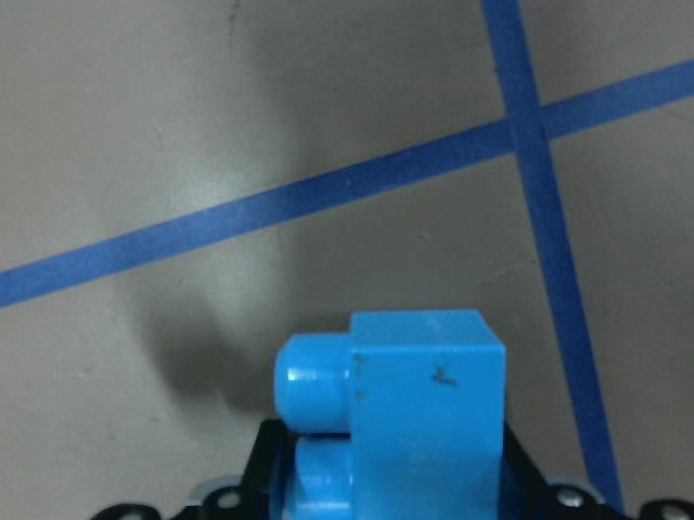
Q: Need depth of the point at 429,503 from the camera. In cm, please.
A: 12.7
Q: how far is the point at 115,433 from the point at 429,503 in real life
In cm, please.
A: 10.0
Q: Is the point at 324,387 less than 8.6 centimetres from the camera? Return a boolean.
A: false
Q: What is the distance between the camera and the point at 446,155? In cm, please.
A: 14.6
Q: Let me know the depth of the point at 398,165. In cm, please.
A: 14.6
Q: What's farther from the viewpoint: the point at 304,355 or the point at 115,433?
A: point at 115,433
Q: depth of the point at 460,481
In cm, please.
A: 12.6
